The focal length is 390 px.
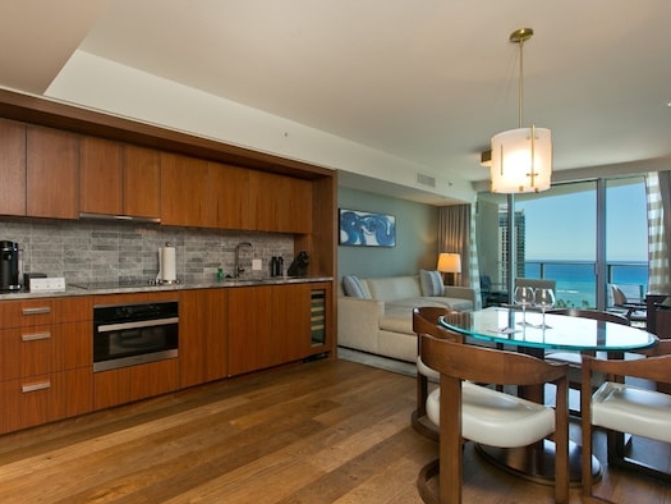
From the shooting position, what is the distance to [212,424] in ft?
8.98

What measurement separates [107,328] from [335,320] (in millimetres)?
2518

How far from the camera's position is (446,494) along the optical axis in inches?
73.1

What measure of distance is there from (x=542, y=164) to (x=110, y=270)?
3.49 meters

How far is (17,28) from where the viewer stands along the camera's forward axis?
1.82 metres

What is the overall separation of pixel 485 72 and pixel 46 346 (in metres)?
3.73

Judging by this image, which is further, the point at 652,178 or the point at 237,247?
the point at 652,178

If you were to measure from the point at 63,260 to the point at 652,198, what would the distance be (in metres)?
7.69

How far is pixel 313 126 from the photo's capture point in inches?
170

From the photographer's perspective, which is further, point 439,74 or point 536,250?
point 536,250

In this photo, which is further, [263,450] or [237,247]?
[237,247]

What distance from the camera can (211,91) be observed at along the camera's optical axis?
11.1ft

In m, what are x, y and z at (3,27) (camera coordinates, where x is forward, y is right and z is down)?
(1.80, -1.61, -1.08)

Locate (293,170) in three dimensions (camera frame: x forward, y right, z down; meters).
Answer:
(4.38, -0.48, -0.91)

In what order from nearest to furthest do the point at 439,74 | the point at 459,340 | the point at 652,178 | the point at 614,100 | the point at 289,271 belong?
the point at 459,340 < the point at 439,74 < the point at 614,100 < the point at 289,271 < the point at 652,178

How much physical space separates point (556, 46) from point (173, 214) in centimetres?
320

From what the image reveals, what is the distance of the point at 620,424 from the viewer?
1.90 m

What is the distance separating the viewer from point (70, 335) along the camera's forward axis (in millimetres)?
2585

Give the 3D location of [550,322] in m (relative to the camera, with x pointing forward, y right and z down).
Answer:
(2.65, 1.40, 0.47)

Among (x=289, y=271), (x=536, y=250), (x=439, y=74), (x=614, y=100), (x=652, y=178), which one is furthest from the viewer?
(x=536, y=250)

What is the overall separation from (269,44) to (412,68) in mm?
1104

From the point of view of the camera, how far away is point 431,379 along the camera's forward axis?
3.86m

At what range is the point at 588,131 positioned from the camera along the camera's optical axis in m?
4.65
